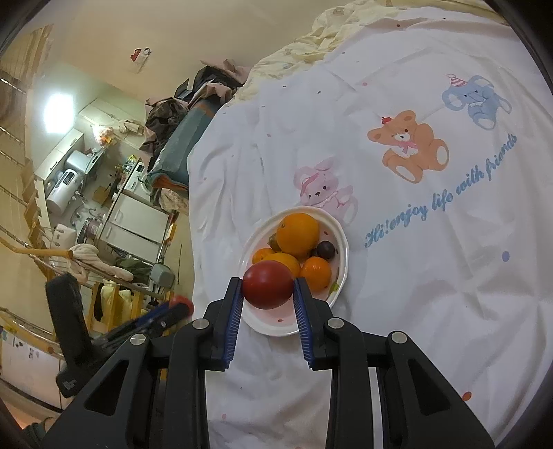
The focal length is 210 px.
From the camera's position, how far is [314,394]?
19.5 centimetres

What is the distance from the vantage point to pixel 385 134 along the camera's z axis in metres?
0.269

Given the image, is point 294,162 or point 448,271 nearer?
point 448,271

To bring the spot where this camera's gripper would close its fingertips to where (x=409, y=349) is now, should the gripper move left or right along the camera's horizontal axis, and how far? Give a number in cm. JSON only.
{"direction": "right", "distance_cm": 5.1}

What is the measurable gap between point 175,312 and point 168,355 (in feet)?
0.529

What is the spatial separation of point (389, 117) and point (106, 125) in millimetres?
3362

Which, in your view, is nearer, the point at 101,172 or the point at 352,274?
the point at 352,274

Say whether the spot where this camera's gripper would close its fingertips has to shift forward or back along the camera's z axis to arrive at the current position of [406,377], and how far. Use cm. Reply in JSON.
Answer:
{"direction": "back", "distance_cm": 8.4}

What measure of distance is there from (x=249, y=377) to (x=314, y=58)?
93.6 centimetres

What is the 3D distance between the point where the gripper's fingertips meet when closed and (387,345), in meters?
0.080

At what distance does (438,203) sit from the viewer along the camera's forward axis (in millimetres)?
188

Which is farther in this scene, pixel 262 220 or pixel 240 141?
pixel 240 141

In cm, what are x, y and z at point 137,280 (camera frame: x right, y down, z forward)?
(-147.6, 56.9, 202.5)

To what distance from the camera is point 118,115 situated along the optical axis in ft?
7.496

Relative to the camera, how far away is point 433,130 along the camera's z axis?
20.7 cm

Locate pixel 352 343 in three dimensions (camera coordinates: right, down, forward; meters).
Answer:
(0.031, 0.042, 0.066)

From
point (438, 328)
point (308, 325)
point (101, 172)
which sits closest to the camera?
point (308, 325)

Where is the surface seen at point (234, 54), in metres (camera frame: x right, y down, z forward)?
(-0.220, -1.151, 1.027)

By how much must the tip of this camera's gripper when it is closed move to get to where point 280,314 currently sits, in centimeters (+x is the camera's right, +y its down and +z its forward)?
(1.6, 8.5, 16.1)

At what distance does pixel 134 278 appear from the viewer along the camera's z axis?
6.559 ft

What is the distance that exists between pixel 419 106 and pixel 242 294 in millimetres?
362

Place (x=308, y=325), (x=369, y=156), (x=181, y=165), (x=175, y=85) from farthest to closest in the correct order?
(x=175, y=85), (x=181, y=165), (x=369, y=156), (x=308, y=325)

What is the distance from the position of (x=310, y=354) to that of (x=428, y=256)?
0.614 ft

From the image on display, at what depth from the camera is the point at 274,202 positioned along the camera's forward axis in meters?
0.392

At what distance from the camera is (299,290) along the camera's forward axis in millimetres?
110

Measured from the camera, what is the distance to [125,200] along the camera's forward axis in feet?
7.385

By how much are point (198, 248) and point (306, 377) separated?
0.404 metres
